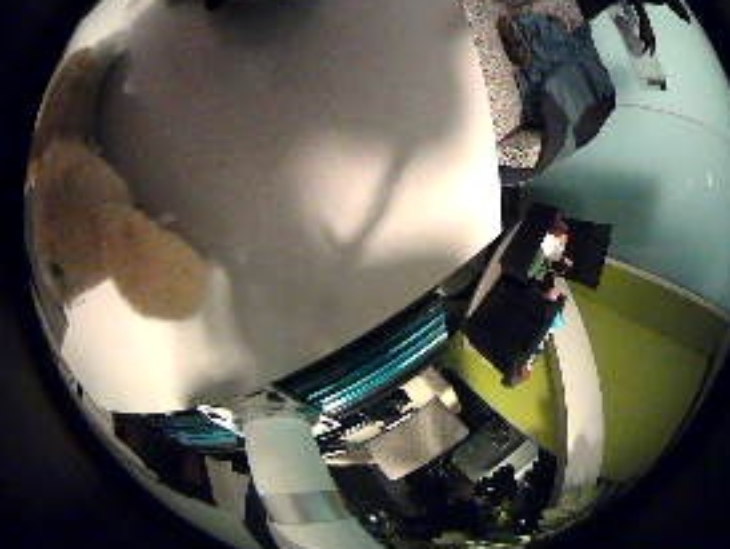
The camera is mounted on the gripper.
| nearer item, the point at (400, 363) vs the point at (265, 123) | point at (265, 123) |
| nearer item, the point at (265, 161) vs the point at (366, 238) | point at (265, 161) |
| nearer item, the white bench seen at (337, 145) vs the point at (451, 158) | white bench seen at (337, 145) |
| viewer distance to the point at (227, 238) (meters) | 0.100 |
